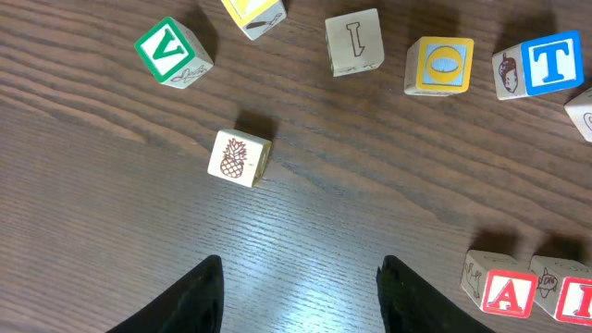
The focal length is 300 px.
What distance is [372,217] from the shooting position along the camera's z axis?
0.217m

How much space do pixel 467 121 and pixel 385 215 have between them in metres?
0.084

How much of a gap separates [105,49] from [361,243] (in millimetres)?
235

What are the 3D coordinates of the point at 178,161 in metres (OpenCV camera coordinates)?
(-0.090, -0.004, 0.225)

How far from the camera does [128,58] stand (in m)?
0.218

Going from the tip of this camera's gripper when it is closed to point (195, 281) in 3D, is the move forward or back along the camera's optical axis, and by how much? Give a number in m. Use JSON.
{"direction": "back", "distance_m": 0.021}

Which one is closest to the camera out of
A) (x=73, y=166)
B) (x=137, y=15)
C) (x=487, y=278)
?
(x=487, y=278)

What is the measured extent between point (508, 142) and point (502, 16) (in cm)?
8.2

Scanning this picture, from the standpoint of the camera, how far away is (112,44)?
21.7cm

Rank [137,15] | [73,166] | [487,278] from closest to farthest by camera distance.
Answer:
1. [487,278]
2. [137,15]
3. [73,166]

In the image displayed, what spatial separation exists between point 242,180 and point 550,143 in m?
0.205

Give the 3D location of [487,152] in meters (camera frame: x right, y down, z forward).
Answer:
(0.129, -0.010, 0.203)

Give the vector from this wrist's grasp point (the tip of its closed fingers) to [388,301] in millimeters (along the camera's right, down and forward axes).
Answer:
(27, 5, -9)

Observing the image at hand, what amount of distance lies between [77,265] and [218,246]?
0.408 ft

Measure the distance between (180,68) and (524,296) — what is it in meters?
0.255

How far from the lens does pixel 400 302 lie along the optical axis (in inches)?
2.99

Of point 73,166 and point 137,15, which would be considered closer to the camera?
point 137,15

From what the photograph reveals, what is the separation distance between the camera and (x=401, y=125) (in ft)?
0.675

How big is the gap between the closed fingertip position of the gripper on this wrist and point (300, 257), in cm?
13.6

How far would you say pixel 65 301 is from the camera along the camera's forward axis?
0.252 m

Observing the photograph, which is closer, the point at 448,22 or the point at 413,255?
the point at 448,22

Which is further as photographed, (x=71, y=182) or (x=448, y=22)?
(x=71, y=182)

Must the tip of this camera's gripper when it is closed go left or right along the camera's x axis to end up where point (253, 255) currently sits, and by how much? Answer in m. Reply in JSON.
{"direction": "left", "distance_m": 0.033}

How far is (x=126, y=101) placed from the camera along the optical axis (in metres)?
0.222

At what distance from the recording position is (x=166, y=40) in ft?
0.599

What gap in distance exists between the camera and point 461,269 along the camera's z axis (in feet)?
0.709

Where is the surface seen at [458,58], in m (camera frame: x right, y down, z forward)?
(0.090, -0.061, 0.168)
